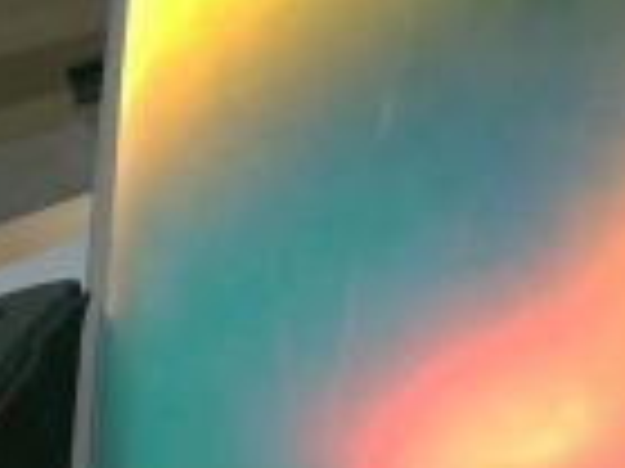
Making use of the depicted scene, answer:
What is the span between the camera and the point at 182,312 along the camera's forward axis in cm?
9.4

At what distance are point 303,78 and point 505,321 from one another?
0.108ft

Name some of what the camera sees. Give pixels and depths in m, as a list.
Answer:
- case [456, 303]: 0.093 m

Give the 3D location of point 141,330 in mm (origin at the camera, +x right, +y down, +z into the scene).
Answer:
(-16, 9, 94)

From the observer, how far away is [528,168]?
0.315 ft

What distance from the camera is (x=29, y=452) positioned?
83 mm

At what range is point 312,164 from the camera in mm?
98

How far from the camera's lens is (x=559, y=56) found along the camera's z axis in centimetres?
10.1

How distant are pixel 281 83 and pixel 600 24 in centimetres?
3.4

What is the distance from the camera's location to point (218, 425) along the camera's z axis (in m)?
0.091

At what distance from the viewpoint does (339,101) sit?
0.100 m

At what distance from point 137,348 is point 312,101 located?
3.1 cm

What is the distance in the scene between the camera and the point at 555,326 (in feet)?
0.300

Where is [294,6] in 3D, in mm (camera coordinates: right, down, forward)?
(-2, -25, 108)
